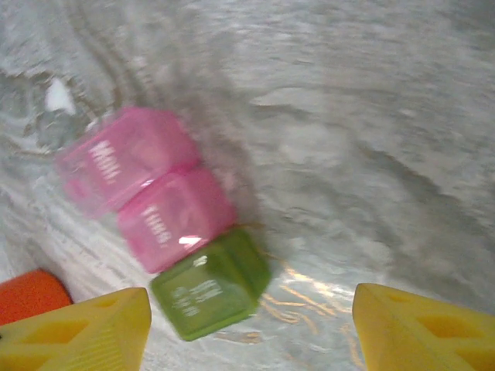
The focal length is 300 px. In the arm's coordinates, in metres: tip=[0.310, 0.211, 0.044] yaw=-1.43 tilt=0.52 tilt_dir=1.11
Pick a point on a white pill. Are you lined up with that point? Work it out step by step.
White pill: at (58, 93)
Going straight down, the gripper lands at: (283, 263)
Gap right in the image ≈ -0.120 m
Gap up in the image ≈ 0.075 m
Image right, in the arm's axes = (cos(yaw), sin(yaw)) = (cos(-1.43), sin(-1.43)) = (0.140, -0.990)
Image up, in the arm's axes = (-sin(yaw), cos(yaw)) = (0.990, 0.140)
Move = gap right × image right + gap up × image up = -0.120 × (0.140, -0.990) + 0.075 × (0.990, 0.140) = (0.057, 0.129) m
Target = tip + move = (0.310, 0.211) + (0.057, 0.129) = (0.367, 0.340) m
Distance to move = √(0.057² + 0.129²) = 0.141 m
Lined up (within 0.02 m)? 0.141 ≥ 0.02, so no
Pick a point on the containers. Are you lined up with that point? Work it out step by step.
Containers: at (174, 219)
Going straight down, the gripper lands at: (283, 263)
Gap right in the image ≈ -0.032 m
Gap up in the image ≈ 0.021 m
Image right, in the arm's axes = (cos(yaw), sin(yaw)) = (cos(-1.43), sin(-1.43)) = (0.140, -0.990)
Image up, in the arm's axes = (-sin(yaw), cos(yaw)) = (0.990, 0.140)
Move = gap right × image right + gap up × image up = -0.032 × (0.140, -0.990) + 0.021 × (0.990, 0.140) = (0.016, 0.035) m
Target = tip + move = (0.310, 0.211) + (0.016, 0.035) = (0.326, 0.246) m
Distance to move = √(0.016² + 0.035²) = 0.038 m
Lined up (within 0.02 m)? 0.038 ≥ 0.02, so no
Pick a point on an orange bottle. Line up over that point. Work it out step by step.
Orange bottle: at (27, 295)
Going straight down, the gripper lands at: (283, 263)
Gap right in the image ≈ -0.149 m
Gap up in the image ≈ -0.037 m
Image right, in the arm's axes = (cos(yaw), sin(yaw)) = (cos(-1.43), sin(-1.43)) = (0.140, -0.990)
Image up, in the arm's axes = (-sin(yaw), cos(yaw)) = (0.990, 0.140)
Move = gap right × image right + gap up × image up = -0.149 × (0.140, -0.990) + (-0.037) × (0.990, 0.140) = (-0.057, 0.142) m
Target = tip + move = (0.310, 0.211) + (-0.057, 0.142) = (0.253, 0.353) m
Distance to move = √((-0.057)² + 0.142²) = 0.153 m
Already lined up (within 0.02 m)? 0.153 ≥ 0.02, so no
